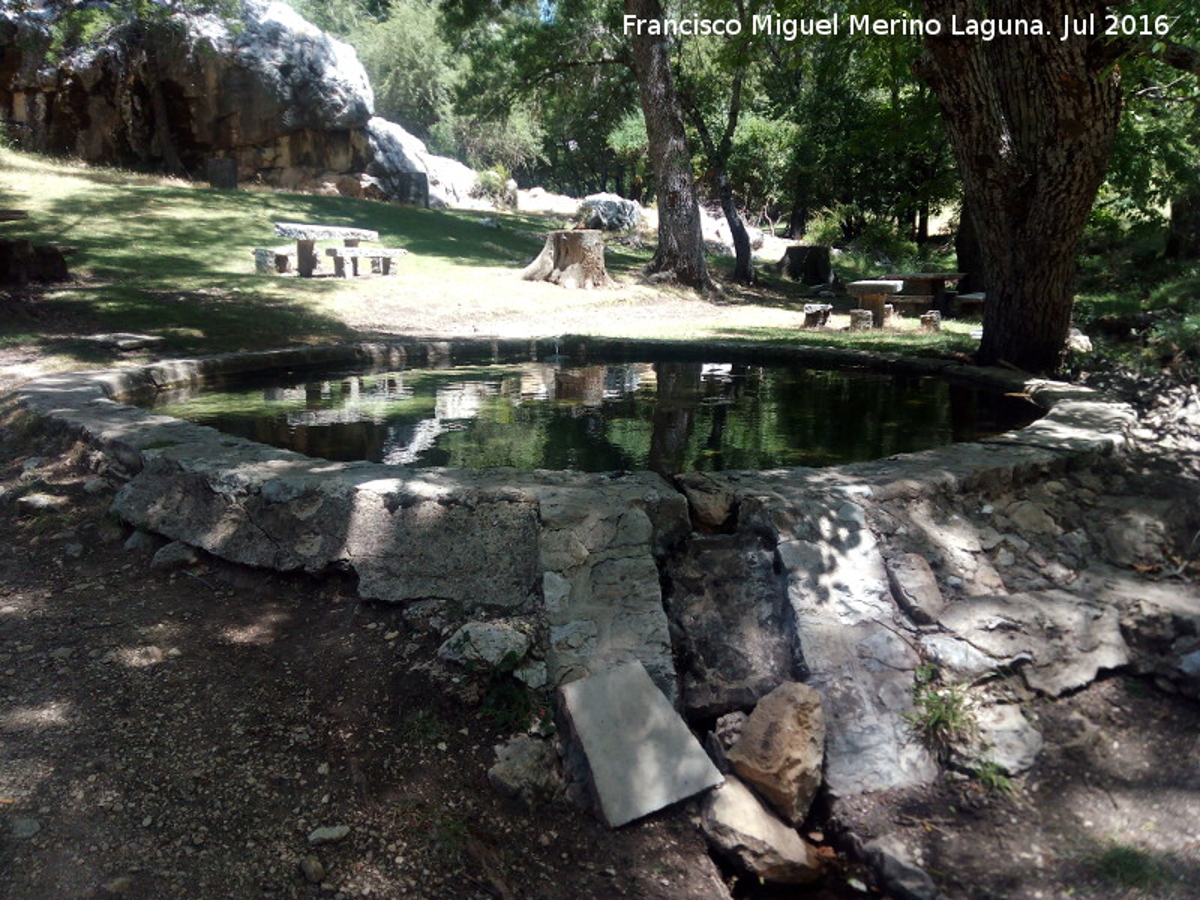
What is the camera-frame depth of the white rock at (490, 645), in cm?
313.5
